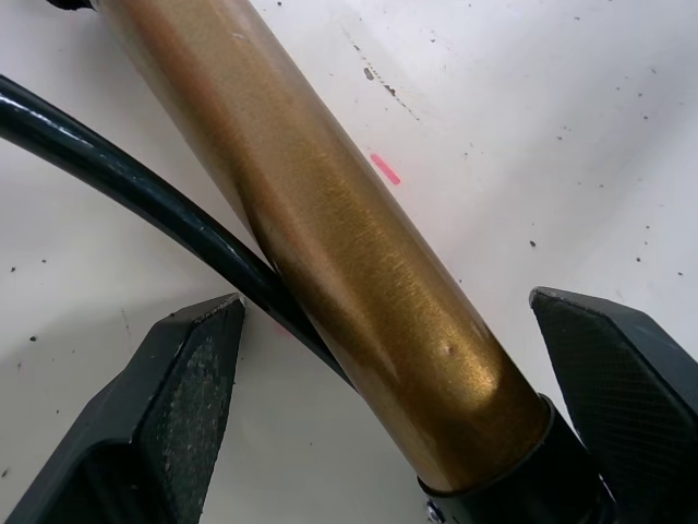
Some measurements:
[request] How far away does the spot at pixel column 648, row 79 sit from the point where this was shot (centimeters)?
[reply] roughly 16.9 cm
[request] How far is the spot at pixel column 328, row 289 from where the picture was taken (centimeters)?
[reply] roughly 7.9 cm
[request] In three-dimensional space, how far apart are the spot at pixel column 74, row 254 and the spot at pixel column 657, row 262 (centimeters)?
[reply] roughly 17.3 cm
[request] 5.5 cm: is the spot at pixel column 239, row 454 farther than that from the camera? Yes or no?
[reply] yes
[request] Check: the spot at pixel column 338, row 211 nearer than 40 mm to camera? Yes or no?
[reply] no
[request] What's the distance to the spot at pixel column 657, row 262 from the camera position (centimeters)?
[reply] roughly 14.5 cm
